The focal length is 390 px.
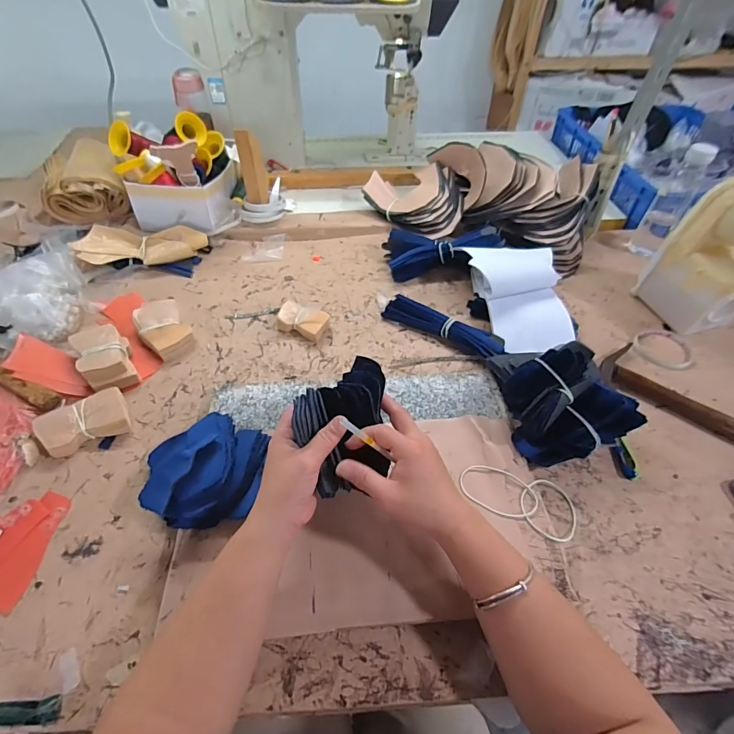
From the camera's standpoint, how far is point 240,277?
741 mm

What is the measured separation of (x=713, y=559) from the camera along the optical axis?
0.43 meters

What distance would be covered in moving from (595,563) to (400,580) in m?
0.21

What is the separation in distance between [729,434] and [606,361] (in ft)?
0.55

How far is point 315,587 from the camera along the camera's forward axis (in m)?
0.39

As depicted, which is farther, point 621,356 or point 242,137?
point 242,137

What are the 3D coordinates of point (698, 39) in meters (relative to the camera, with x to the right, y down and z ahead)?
(1.465, -1.447, 1.745)

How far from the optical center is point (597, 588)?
408 mm

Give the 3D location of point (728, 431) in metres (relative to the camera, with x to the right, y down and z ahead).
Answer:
(0.476, 0.085, 0.521)

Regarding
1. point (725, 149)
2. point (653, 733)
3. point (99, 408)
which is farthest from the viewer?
point (725, 149)

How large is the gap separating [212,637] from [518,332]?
0.55 m

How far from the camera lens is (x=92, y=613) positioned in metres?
0.39

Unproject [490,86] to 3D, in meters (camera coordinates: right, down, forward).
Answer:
(0.634, -1.437, 2.026)

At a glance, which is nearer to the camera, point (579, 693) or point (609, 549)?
point (579, 693)

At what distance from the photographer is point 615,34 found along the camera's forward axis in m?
1.69

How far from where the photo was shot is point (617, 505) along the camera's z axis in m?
0.47

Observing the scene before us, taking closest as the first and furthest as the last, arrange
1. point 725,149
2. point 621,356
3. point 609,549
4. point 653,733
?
point 653,733, point 609,549, point 621,356, point 725,149

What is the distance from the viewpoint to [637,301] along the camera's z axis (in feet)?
2.30

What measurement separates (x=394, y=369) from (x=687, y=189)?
662mm

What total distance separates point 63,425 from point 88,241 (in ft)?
1.25

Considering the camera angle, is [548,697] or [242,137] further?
[242,137]

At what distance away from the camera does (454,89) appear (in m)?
2.09

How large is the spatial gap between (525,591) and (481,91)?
2417 millimetres
